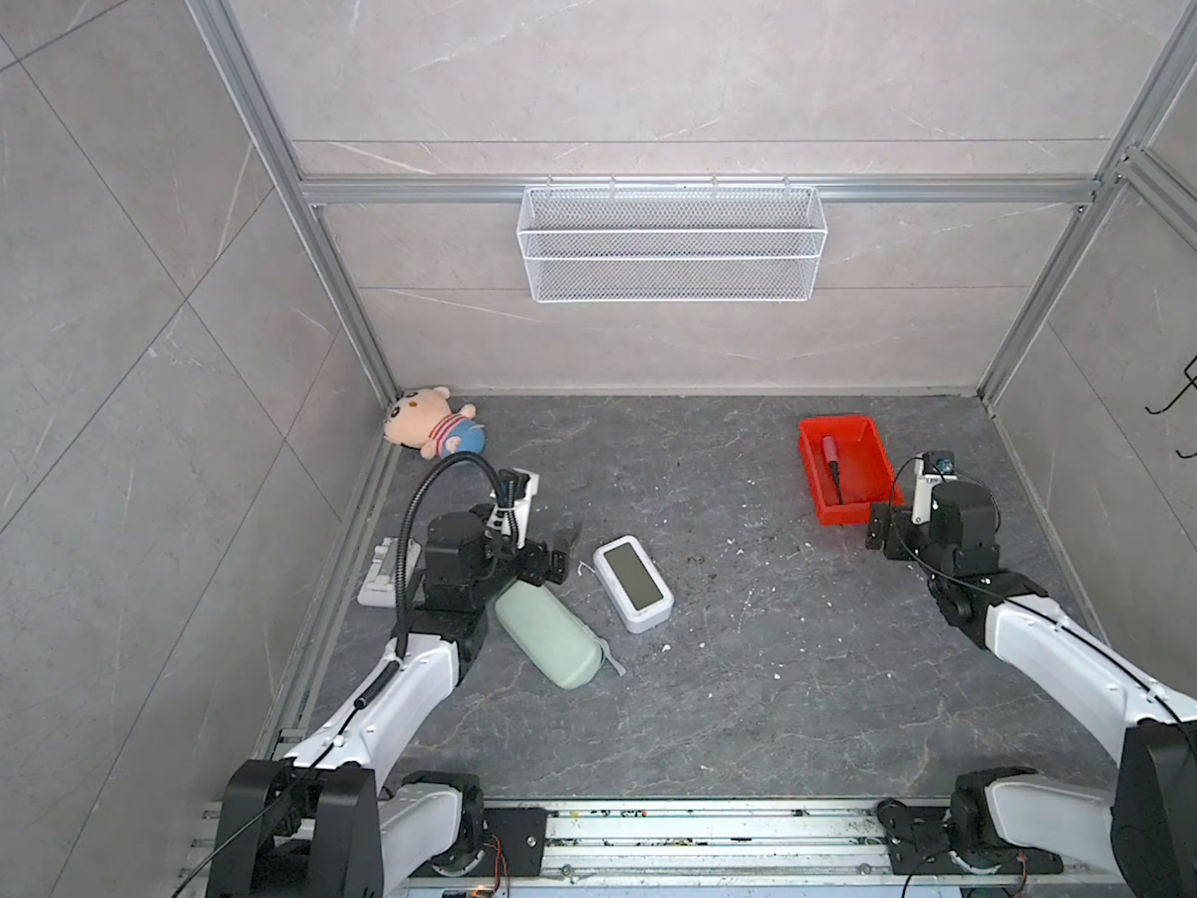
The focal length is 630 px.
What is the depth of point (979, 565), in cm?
68.0
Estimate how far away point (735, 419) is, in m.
1.199
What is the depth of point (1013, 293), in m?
1.109
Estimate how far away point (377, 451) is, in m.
1.212
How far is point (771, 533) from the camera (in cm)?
103.6
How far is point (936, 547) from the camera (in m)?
0.732
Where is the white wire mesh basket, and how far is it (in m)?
(571, 254), 0.902 m
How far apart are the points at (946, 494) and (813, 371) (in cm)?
57.1
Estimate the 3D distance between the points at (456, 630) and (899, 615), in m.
0.650
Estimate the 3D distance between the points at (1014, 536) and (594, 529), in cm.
69.5
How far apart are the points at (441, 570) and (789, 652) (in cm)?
51.3
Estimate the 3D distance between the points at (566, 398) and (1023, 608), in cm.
86.2
